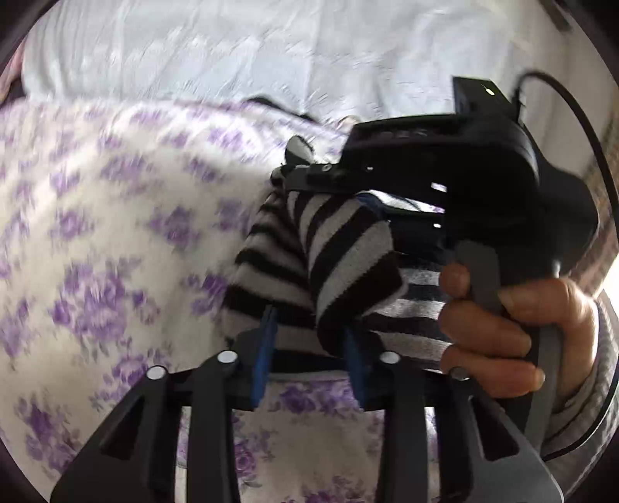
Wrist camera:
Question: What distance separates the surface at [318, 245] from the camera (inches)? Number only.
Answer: 5.1

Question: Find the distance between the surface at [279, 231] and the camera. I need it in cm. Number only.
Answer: 17.6

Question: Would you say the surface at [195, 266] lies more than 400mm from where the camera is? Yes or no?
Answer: no

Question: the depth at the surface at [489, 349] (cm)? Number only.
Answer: 6.7

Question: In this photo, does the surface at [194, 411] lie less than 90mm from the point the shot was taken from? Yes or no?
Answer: yes

